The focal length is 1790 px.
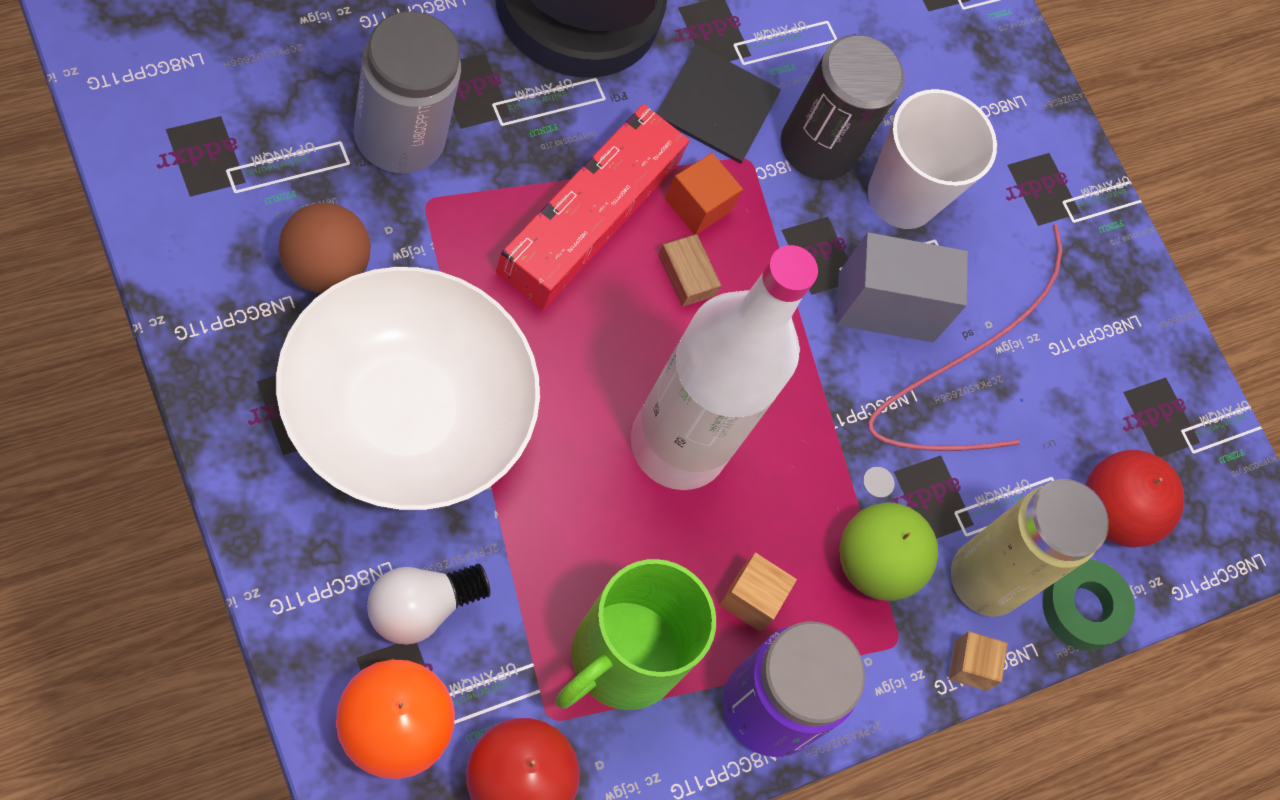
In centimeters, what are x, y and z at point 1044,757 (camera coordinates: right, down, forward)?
(52.7, 46.5, 233.0)

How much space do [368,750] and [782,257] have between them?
41.6 centimetres

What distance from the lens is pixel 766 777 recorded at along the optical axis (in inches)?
49.96

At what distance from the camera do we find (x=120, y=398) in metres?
2.250

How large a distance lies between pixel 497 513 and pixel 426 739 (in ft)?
0.646

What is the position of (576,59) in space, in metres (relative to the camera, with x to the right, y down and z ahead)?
(-0.051, -0.271, 1.426)

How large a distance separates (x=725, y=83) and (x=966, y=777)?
1.163 m

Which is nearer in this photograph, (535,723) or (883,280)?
(535,723)

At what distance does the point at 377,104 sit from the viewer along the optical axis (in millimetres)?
1303

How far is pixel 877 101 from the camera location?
1.358 metres

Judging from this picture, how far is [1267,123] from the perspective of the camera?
9.199 feet

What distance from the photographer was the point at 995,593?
1.303 meters

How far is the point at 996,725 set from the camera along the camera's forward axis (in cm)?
233.3

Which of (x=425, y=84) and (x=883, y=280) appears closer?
(x=425, y=84)

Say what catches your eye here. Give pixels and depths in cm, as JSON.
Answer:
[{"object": "jar", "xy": [1030, 547], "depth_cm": 122.9}]

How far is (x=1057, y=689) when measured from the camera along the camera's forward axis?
7.775 ft

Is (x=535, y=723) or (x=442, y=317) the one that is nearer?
(x=535, y=723)

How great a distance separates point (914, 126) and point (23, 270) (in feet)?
4.329
